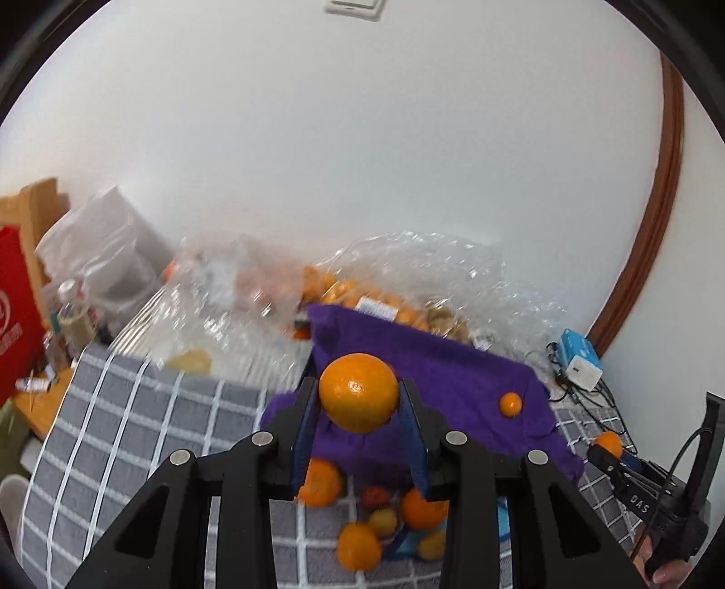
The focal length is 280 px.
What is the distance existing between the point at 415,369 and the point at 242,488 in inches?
12.45

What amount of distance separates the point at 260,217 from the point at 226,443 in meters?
0.362

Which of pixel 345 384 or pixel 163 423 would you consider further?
pixel 163 423

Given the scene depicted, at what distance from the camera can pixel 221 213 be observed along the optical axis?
16.72 inches

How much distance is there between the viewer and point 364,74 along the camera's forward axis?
313 millimetres

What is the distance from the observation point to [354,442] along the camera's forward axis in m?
0.235

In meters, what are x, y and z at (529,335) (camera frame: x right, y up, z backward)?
(0.332, -0.042, -0.467)

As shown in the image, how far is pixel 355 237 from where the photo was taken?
45.7 cm

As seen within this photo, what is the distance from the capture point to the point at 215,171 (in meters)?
0.385

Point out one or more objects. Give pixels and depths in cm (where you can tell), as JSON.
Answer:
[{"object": "red bag", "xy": [14, 313]}, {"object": "purple towel", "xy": [435, 367], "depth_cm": 36.5}]

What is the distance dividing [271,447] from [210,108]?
1.678ft

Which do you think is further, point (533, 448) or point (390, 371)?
point (533, 448)

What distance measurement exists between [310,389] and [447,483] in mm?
62

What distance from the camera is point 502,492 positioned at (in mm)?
62

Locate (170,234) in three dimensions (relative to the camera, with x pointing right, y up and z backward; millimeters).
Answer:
(-364, 154, -437)

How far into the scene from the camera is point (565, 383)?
424mm

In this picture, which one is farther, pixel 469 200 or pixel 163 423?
pixel 469 200

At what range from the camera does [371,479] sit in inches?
8.02
